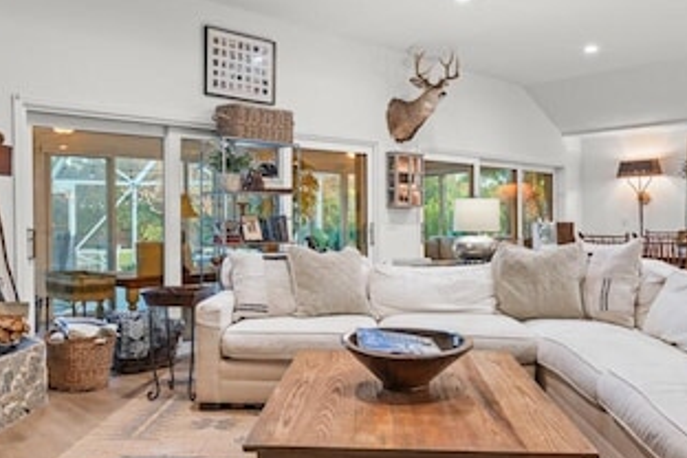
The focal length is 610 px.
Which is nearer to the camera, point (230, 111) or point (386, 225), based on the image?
point (230, 111)

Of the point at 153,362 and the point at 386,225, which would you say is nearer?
the point at 153,362

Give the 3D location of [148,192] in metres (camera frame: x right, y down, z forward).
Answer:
(-1.53, -0.29, 4.73)

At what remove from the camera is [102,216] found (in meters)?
4.73

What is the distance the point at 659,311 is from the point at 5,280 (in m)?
3.88

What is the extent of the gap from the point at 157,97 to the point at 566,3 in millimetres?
3302

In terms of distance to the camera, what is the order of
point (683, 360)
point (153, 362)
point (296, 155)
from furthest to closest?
point (296, 155), point (153, 362), point (683, 360)

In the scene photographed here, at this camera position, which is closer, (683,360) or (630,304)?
(683,360)

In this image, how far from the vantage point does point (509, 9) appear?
16.5 ft

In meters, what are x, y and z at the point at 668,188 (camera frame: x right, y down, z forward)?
(4.12, -0.53, 7.80)

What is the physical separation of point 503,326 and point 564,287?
58 centimetres

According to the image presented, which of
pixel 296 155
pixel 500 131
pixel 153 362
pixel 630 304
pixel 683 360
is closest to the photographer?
pixel 683 360

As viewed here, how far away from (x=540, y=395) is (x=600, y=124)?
20.8 feet

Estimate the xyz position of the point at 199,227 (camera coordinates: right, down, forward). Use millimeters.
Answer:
(-1145, -13, 4804)

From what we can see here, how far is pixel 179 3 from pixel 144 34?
40cm

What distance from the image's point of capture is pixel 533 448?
1.76 metres

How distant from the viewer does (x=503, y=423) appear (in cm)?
197

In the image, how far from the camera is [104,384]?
3.96 m

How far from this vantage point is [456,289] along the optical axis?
3.99 m

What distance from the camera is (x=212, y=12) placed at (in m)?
4.78

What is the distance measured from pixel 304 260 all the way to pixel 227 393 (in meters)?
0.92

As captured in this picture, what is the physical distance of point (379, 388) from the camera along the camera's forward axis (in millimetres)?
2344

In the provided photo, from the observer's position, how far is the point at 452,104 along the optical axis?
6828mm
